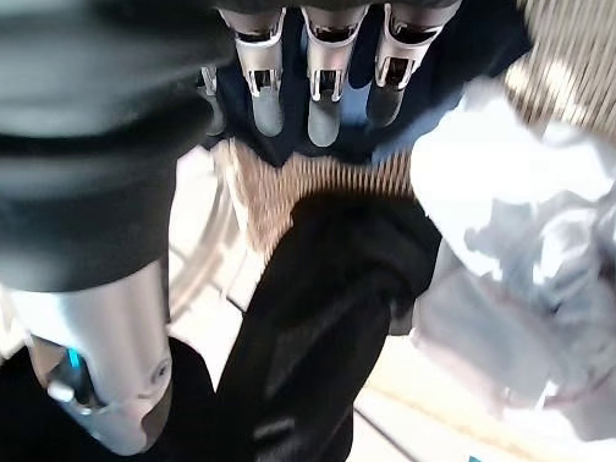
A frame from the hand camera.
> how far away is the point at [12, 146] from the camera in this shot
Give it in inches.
2.3 inches
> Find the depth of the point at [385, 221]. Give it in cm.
34.4 centimeters
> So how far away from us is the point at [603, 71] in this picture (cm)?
23.4 centimeters
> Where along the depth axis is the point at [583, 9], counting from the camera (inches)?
8.7 inches
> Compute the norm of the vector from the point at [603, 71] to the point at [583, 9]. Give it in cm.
3.7 centimeters
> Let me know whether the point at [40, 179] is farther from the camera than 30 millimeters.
Yes
